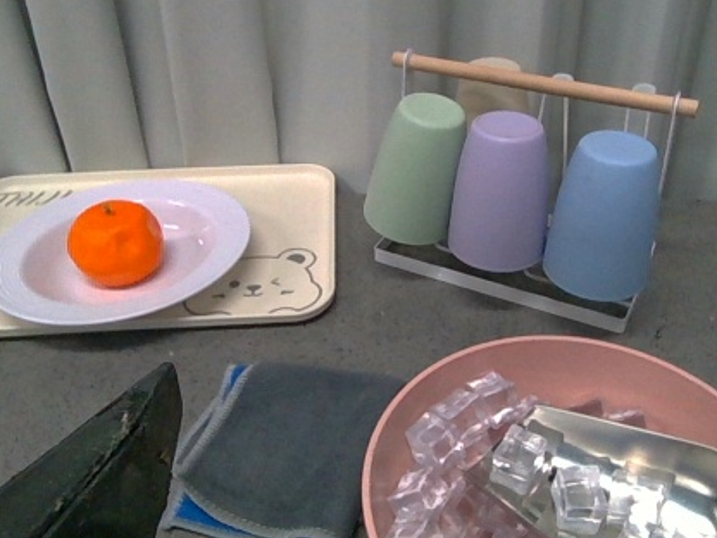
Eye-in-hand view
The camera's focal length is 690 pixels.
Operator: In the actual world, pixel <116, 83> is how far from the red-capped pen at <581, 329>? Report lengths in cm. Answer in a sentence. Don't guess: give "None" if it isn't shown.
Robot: None
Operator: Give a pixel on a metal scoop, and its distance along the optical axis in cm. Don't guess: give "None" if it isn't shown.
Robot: <650, 504>, 31.4 centimeters
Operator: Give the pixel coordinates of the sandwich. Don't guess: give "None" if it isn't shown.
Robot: None
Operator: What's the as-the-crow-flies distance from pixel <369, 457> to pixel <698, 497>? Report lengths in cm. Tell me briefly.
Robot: ~15.0 centimeters
